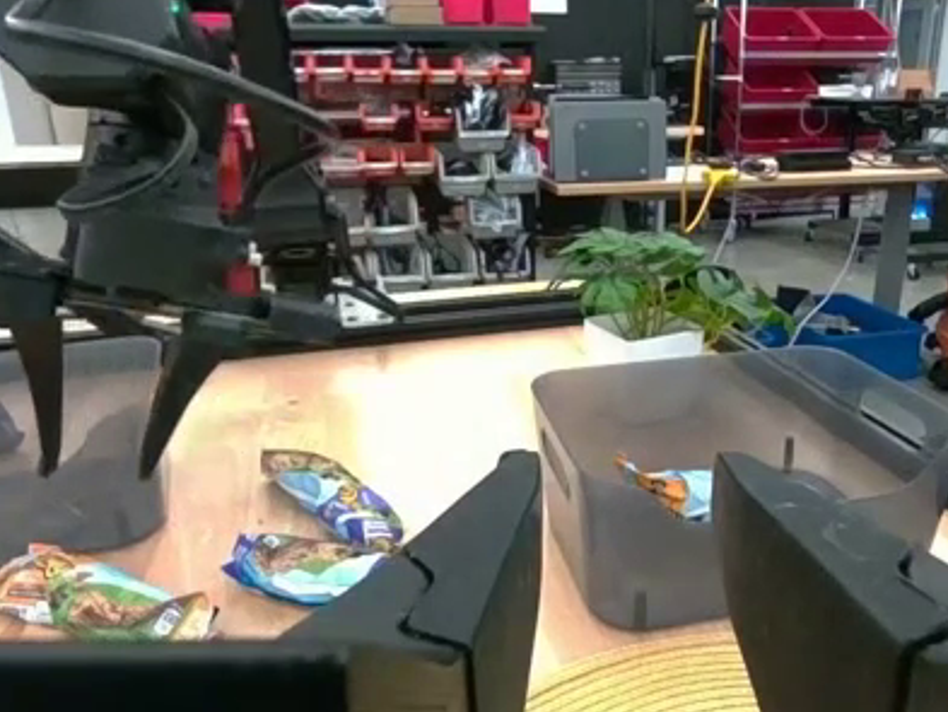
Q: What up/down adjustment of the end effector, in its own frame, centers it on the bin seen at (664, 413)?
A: 14.6 cm down
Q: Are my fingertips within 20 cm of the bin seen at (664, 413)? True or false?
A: False
